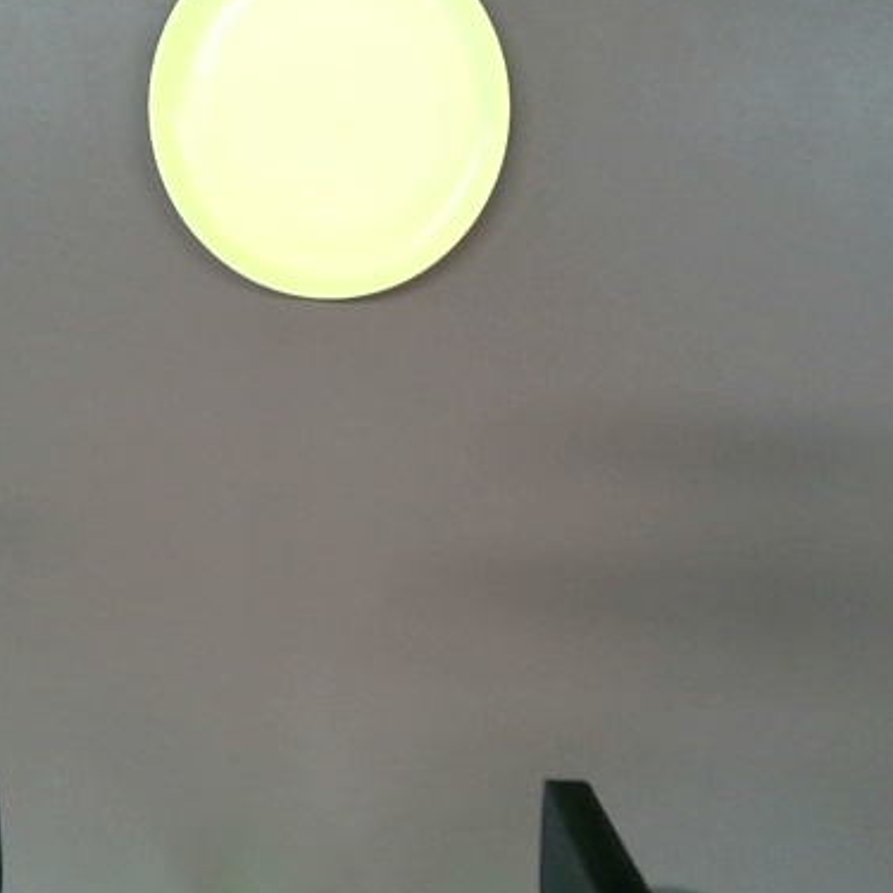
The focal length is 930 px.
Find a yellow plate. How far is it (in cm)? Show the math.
Location: (327, 77)
Endpoints: (151, 107), (508, 107)
Size in the image = 508 - 151 = 357 px
Physical size ≈ 18.5 cm
Distance from the camera = focal length × physical size / size in the image = 930 × 18.5 / 357 = 48.2 cm
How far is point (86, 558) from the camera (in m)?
0.57
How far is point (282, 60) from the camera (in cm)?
47.7
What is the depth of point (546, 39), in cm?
47.2
